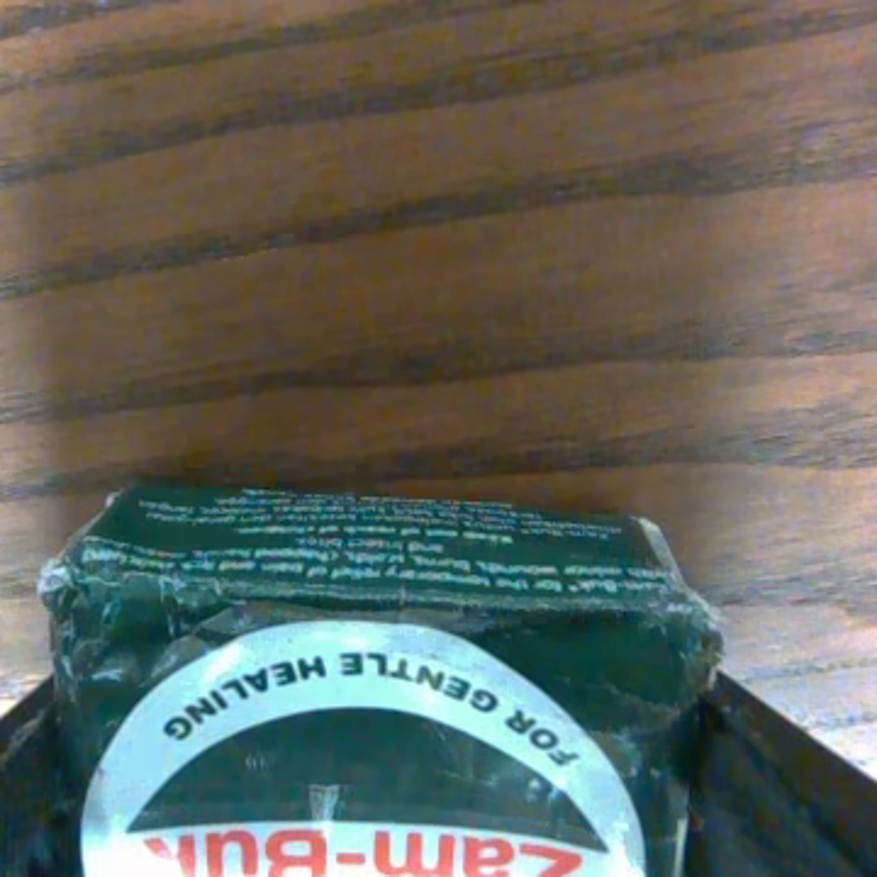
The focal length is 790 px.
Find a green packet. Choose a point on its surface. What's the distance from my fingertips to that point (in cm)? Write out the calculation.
Where the fingertips would meet: pixel (346, 725), depth ≈ 9.5 cm
Green packet: pixel (381, 683), depth ≈ 6.7 cm
Forward = object depth - fingertip depth = 6.7 - 9.5 = -2.8 cm
Right of the fingertips ≈ 0.3 cm
Down from the fingertips ≈ -1.4 cm
Total distance = √(forward² + right² + down²) = √((-2.8)² + 0.3² + (-1.4)²) = 3.1 cm
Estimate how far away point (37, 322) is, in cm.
9.1
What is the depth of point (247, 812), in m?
0.07
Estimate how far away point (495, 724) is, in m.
0.07
